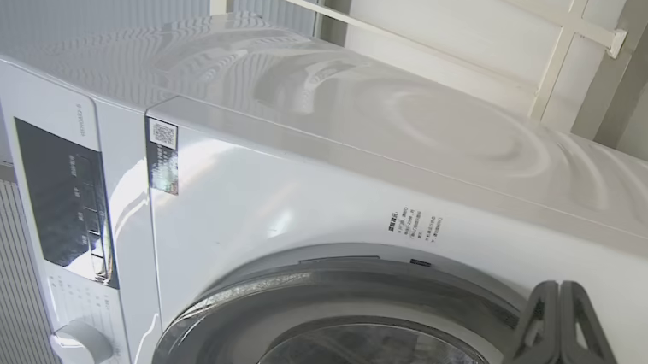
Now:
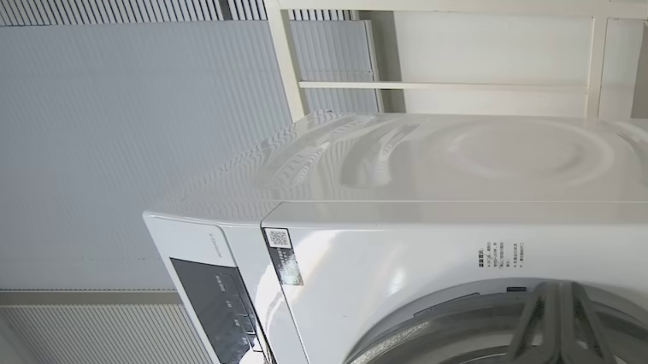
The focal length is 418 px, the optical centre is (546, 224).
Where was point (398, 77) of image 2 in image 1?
[346, 9]
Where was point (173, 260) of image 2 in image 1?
[18, 122]
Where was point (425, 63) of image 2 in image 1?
[379, 6]
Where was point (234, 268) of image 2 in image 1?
[96, 153]
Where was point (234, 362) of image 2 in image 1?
[63, 262]
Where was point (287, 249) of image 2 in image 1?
[170, 150]
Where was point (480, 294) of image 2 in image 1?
[381, 258]
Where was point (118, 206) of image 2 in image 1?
out of view
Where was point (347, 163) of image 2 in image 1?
[268, 79]
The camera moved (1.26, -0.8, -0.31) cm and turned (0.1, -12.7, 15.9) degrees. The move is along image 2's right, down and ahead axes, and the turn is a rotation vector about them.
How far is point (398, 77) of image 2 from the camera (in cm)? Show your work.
In image 1: (346, 9)
Lens distortion: small
With the camera's turn undone = (346, 9) rotated by (-0.1, 12.7, -15.9) degrees = (404, 74)
Parallax in x = 404 − 398 = 6 px, too small to triangulate
Depth by eye ≈ 112.2 cm
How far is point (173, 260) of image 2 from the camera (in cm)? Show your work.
In image 1: (18, 122)
Lens distortion: too large to triangulate
Depth by eye ≈ 39.2 cm
